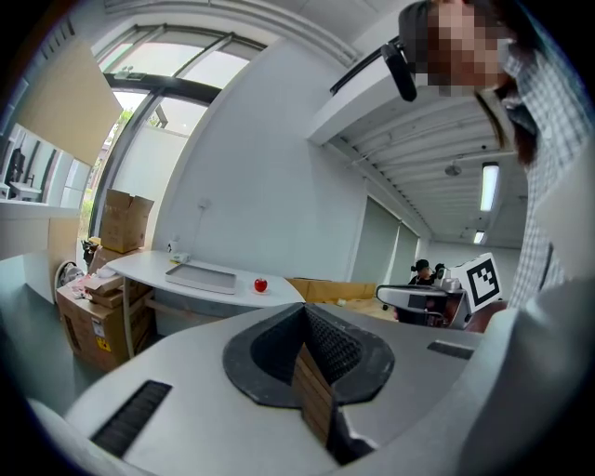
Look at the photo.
depth of pixel column 375, row 195 Answer: 242 cm.
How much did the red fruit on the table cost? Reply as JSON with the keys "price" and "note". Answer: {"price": null, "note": "The photo doesn't show what the fruit cost, so I can't tell."}
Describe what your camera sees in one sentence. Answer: A fisheye view from my gripper shows a white-walled room with a white table holding a tray and a red apple, cardboard boxes stacked by tall windows, and a person in a checked shirt close by on the right.
what is the distance from camera to pixel column 423, row 209 minus the distance to pixel column 249, row 114 Answer: 164 cm.
the depth at pixel column 275, row 198? Answer: 143 cm.
Quick one: depth of the apple located at column 259, row 284? Answer: 80 cm.
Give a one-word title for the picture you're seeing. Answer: Workspace
